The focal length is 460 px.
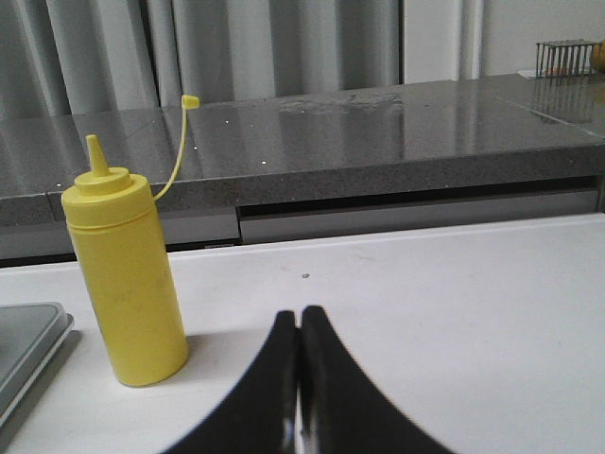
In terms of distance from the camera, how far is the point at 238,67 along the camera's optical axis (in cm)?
116.6

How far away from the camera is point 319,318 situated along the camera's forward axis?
0.107 meters

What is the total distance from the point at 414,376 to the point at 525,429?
0.083 metres

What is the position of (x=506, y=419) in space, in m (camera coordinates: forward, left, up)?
(0.324, -0.142, -0.140)

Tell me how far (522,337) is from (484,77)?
873 mm

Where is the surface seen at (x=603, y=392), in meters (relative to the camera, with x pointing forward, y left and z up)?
(0.336, -0.218, -0.127)

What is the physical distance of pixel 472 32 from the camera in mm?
1094

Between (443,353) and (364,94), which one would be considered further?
(364,94)

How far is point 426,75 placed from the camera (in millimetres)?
1138

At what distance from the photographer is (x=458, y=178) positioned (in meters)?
0.568

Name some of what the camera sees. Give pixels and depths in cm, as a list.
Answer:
- scale (28,331): 40.9 cm
- bottle (128,274): 34.5 cm

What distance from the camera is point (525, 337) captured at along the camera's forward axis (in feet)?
1.305

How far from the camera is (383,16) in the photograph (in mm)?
1096

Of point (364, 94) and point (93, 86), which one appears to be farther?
point (93, 86)

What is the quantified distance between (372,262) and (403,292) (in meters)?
0.069

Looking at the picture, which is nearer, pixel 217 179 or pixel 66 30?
pixel 217 179

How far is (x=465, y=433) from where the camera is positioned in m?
0.317

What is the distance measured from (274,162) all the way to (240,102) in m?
0.528
